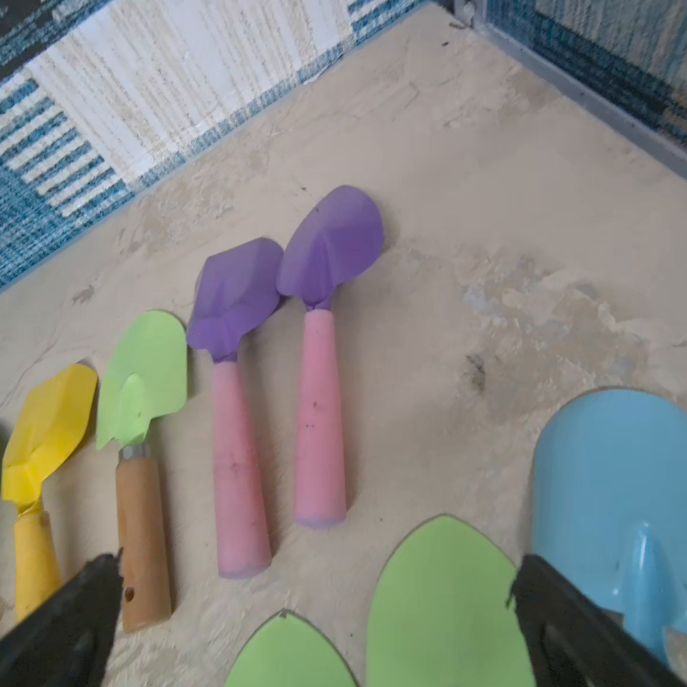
The TCP must translate sideways to align with the green blades at (x=441, y=608), by five centimetres right.
For the fingertips to be even with the green blades at (x=441, y=608), the arm must advance five centimetres.
Seen from the hand camera, aiming at the green blades at (x=441, y=608) calls for a shift down.
